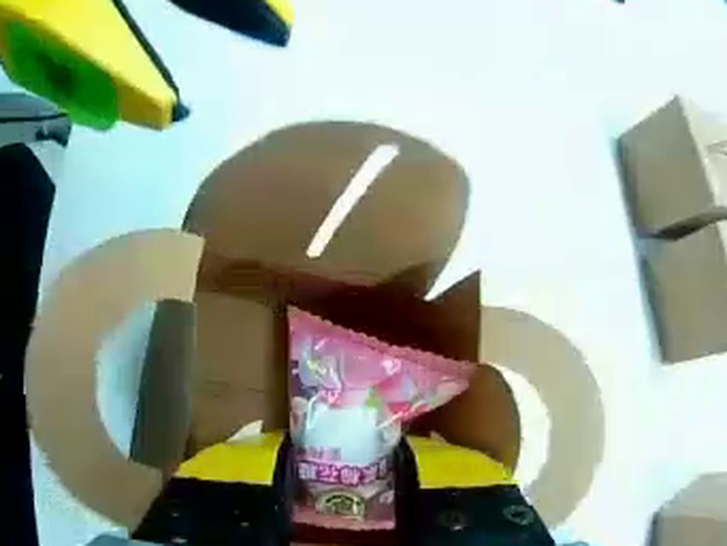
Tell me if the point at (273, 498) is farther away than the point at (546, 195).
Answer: No
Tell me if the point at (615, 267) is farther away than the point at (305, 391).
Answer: Yes
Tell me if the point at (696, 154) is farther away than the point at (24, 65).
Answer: Yes
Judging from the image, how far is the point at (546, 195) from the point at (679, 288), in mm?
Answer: 137 mm
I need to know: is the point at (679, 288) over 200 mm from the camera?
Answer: Yes
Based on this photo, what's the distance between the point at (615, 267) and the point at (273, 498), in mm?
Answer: 321 mm
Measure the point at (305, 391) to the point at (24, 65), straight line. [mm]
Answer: 100 mm
